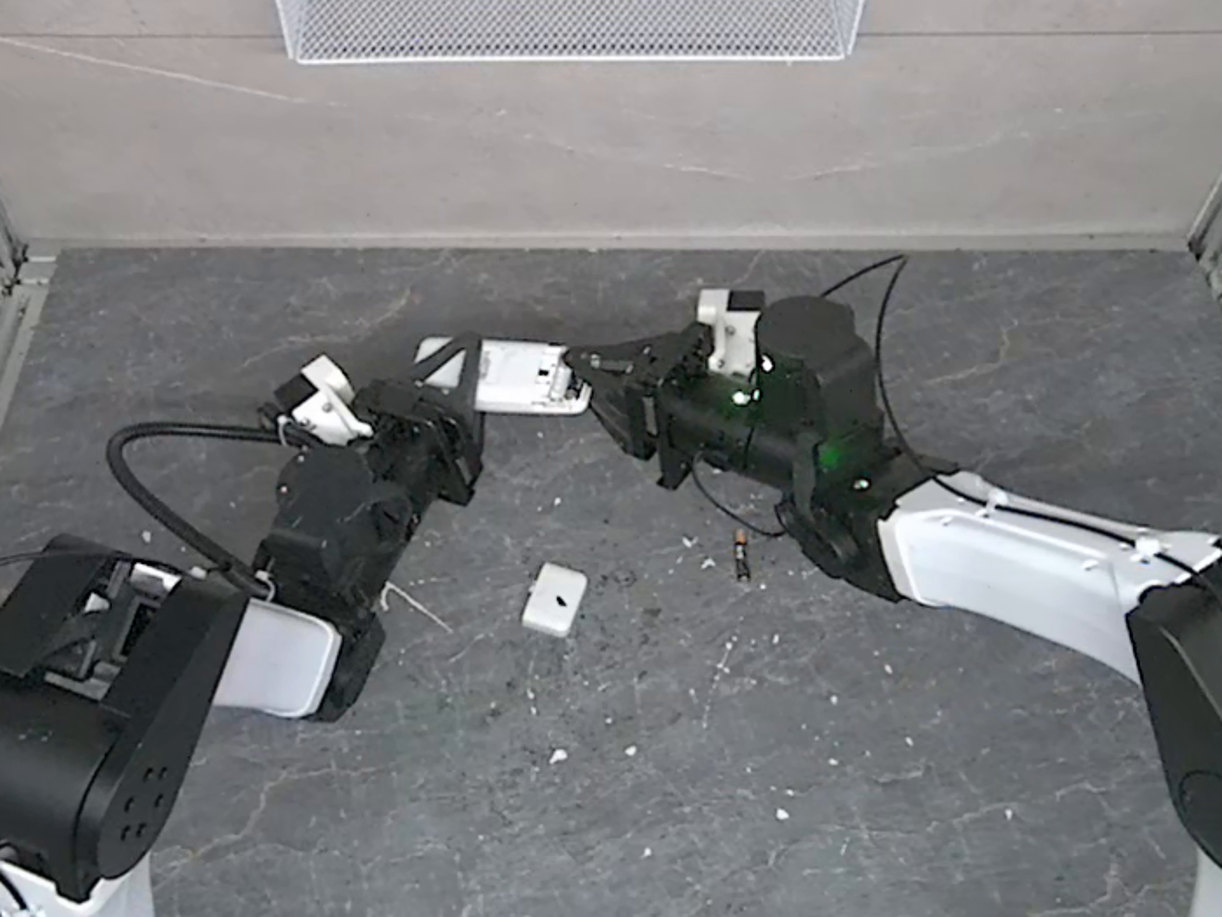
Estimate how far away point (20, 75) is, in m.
1.114
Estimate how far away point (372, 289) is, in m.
1.205
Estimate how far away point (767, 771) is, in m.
0.905
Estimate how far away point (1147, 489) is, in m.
1.065
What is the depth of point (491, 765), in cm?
90.7
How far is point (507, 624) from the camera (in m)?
0.977
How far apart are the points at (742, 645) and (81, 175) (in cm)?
74.8
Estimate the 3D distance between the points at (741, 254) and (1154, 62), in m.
0.397
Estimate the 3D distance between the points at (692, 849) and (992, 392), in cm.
49.3
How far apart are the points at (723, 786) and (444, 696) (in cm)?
21.1
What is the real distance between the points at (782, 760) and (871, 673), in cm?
10.2
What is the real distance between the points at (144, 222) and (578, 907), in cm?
76.4
